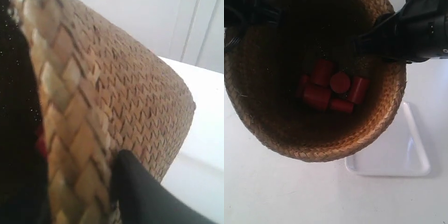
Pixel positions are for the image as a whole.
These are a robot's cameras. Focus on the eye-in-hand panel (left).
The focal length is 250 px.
What's the camera's distance to point (201, 84)?
620 mm.

What's the camera's distance to point (107, 3)?
638 mm.

What's the camera's distance to point (141, 186)?
87 mm.

What's the camera's distance to point (175, 65)?
663 mm.

What's the camera's distance to point (194, 220)?
71 mm.

What's the camera's distance to point (132, 212)?
79 mm.

Where along the depth axis is point (165, 29), counting from the camera?
617 mm.

